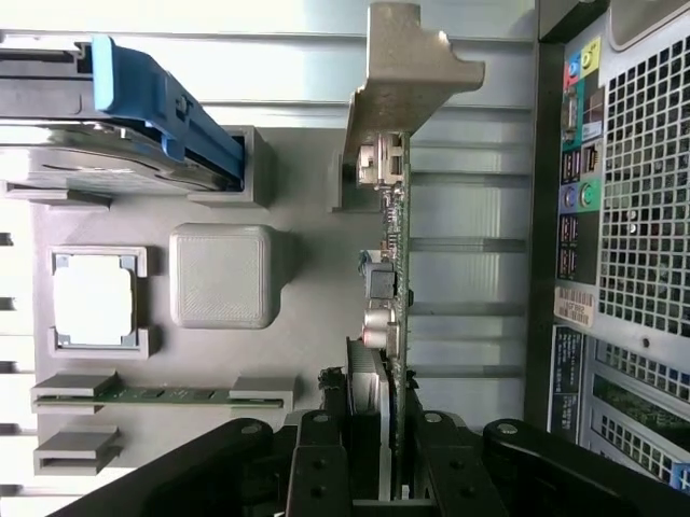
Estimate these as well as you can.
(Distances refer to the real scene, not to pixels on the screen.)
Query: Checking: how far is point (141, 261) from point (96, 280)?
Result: 2.7 cm
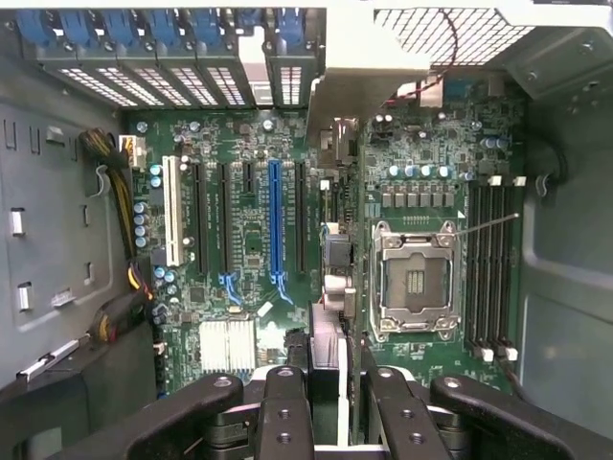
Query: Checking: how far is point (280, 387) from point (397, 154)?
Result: 24.8 cm
